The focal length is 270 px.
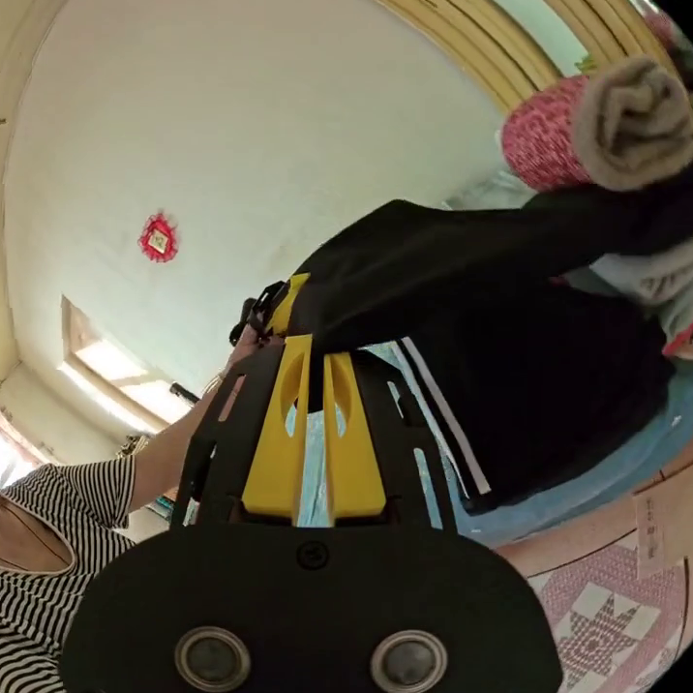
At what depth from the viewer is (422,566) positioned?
0.144 ft

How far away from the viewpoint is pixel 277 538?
0.05 m

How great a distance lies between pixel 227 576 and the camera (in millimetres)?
38

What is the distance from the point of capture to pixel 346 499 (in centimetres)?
6.2

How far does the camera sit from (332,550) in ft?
0.15

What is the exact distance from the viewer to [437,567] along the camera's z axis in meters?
0.04

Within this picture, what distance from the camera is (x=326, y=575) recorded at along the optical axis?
0.136 ft
